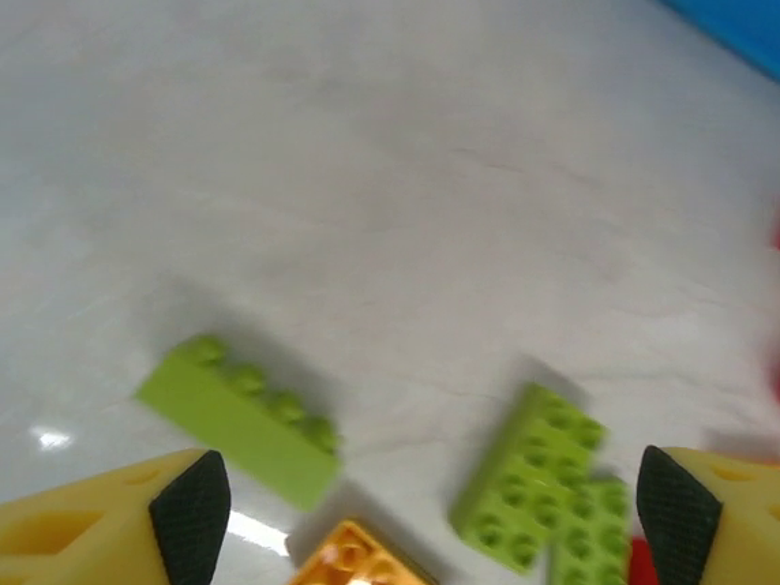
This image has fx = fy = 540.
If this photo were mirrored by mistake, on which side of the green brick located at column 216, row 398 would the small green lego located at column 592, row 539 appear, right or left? Left.
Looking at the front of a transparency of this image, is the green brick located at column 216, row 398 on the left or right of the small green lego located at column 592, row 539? Left.
